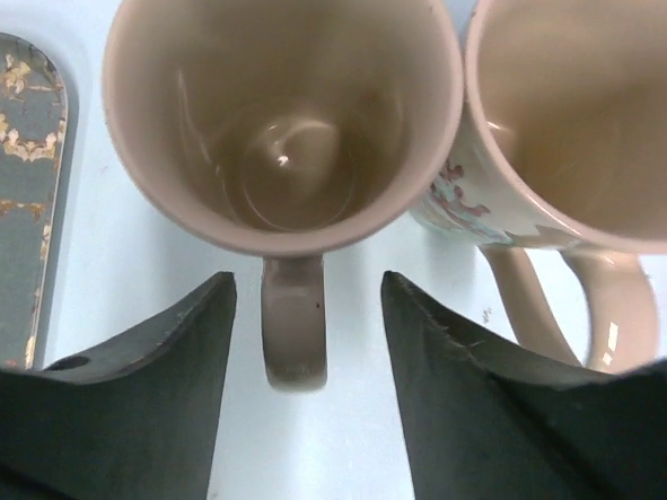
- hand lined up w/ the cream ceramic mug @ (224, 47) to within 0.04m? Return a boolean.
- False
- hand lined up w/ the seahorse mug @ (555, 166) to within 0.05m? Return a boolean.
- False
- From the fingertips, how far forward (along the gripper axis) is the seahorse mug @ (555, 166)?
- 2.7in
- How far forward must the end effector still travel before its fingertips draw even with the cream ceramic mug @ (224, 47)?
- 2.1in
